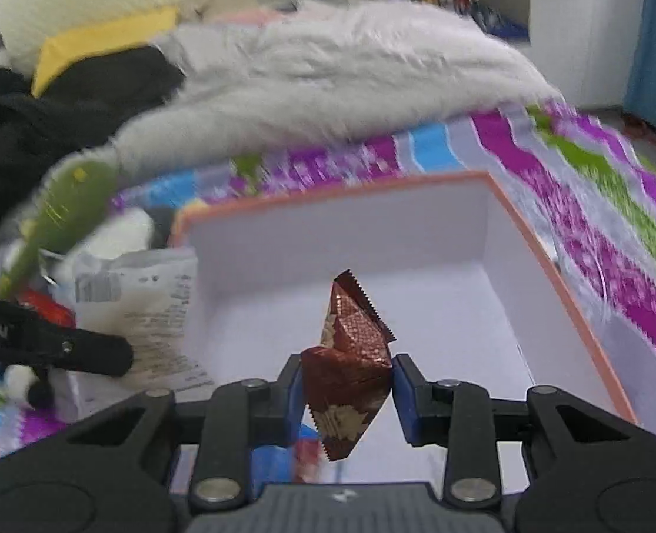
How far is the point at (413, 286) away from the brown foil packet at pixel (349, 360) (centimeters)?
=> About 34 cm, straight-line.
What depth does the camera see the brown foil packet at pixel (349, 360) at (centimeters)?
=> About 13 cm.
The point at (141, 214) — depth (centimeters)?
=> About 46 cm.
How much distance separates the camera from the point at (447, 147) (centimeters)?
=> I'd say 64 cm.
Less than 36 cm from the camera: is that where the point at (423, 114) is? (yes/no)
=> No
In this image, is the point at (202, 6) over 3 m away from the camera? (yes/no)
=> No
